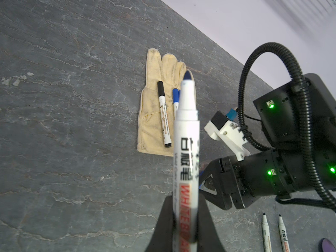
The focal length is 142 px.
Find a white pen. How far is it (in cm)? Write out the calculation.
Position in the image: (186, 153)
Edges: (173, 165), (198, 165)
Size in pixels = 198 - 173 = 25 px
Real size: about 1.2 cm
Distance = focal length * real size / size in pixels = 142 * 1.2 / 25 = 6.8 cm
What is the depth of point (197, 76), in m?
0.410
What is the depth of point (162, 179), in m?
0.263
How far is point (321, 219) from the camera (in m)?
0.462
